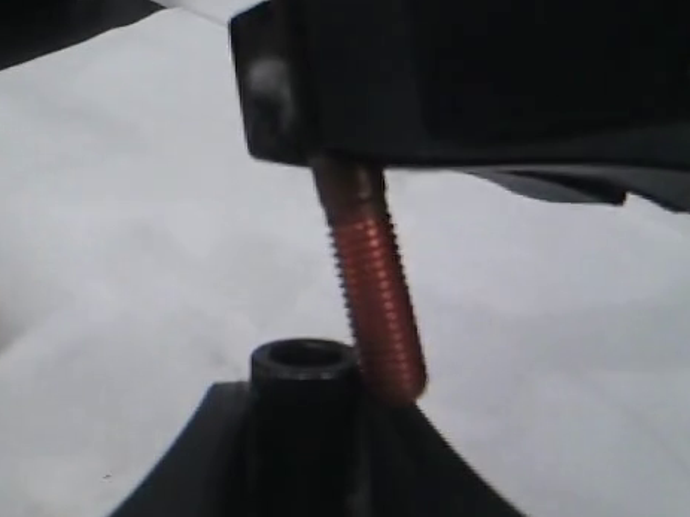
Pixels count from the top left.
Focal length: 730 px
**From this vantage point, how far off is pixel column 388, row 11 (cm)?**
10.1

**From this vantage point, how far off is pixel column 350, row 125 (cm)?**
10.7

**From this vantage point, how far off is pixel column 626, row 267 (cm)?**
59.0

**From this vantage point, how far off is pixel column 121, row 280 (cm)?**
42.1

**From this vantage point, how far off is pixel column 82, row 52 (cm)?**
61.1

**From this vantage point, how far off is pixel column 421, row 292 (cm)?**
49.2

